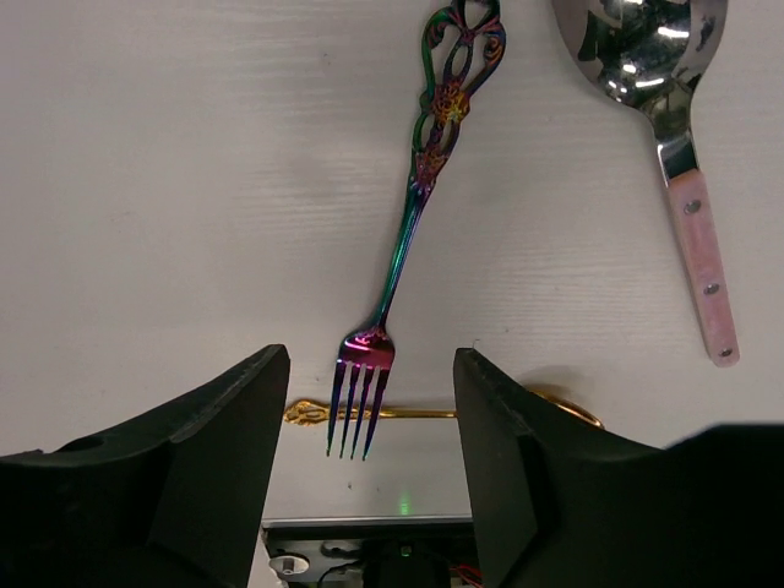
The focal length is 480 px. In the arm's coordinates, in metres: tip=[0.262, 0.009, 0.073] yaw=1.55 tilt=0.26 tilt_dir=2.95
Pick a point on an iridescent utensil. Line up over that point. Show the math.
Iridescent utensil: at (365, 355)
Spot straight below the gripper: (368, 259)
Offset right in the image ~ -0.002 m
Offset up in the image ~ -0.052 m
Image right, in the arm's axes = (cos(yaw), sin(yaw)) = (cos(1.55), sin(1.55)) = (0.021, 1.000)
Image up, in the arm's axes = (-sin(yaw), cos(yaw)) = (-1.000, 0.021)
Move = offset right * image right + offset up * image up = -0.002 * (0.021, 1.000) + (-0.052) * (-1.000, 0.021) = (0.052, -0.003) m
New position = tip + move = (0.262, 0.009) + (0.052, -0.003) = (0.314, 0.006) m
Length of the move = sqrt(0.052**2 + (-0.003)**2) = 0.052 m
Lined up to begin with (within 0.02 m)? 0.052 >= 0.02, so no
